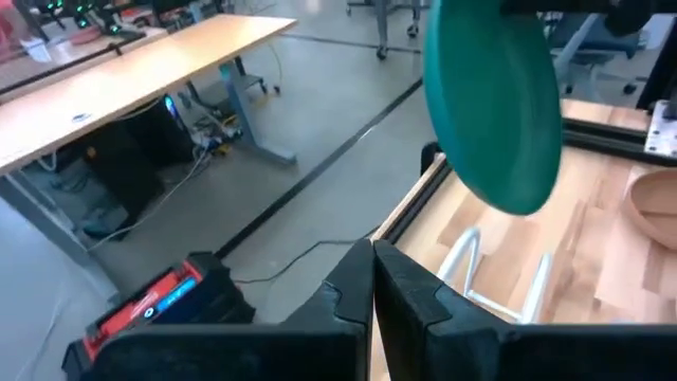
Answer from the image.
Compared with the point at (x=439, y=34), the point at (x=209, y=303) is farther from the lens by 0.93 meters.
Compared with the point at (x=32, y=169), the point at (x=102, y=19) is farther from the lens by 0.50 meters.
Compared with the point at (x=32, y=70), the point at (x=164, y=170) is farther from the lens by 0.64 meters.
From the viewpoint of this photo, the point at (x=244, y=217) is 1.94 meters away.
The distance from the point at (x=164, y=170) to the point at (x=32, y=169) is 0.81 meters.
